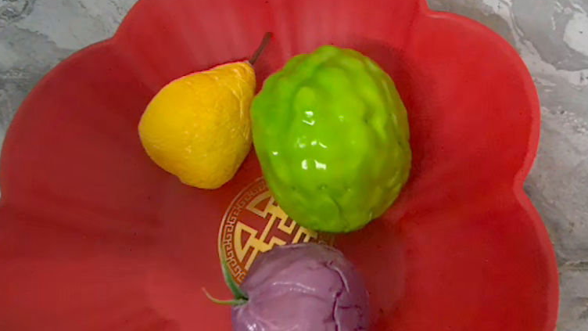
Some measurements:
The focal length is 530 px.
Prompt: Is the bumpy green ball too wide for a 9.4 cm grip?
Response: no

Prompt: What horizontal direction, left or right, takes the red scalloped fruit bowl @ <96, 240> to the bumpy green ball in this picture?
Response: right

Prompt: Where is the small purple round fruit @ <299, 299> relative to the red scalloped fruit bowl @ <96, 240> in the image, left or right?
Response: right

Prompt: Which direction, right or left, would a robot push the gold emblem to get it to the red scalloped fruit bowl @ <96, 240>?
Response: left

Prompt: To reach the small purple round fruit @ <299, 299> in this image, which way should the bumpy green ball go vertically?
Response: down

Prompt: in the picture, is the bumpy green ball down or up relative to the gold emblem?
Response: up

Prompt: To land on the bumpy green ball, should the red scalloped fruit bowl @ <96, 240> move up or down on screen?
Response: up

